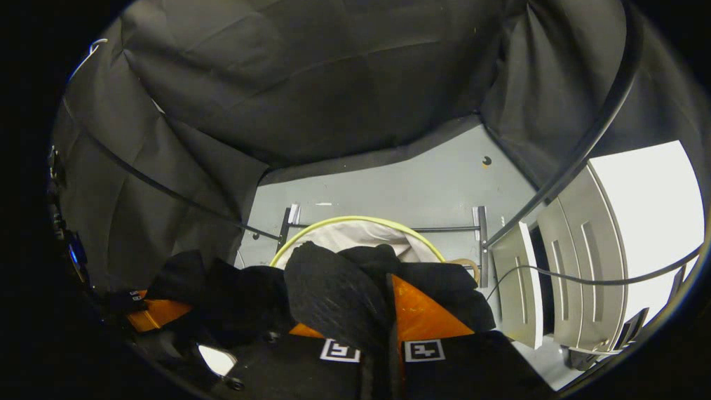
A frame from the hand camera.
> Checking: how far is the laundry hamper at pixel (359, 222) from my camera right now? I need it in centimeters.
Around 40.7 centimeters.
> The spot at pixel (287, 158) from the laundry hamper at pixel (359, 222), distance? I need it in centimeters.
roughly 73.7 centimeters
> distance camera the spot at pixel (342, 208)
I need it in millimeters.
That's 912 millimeters.
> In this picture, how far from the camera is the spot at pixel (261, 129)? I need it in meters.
Roughly 0.830 meters from the viewpoint.
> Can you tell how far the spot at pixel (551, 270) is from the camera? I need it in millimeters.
323 millimeters, roughly.
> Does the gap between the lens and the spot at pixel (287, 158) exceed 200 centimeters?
no
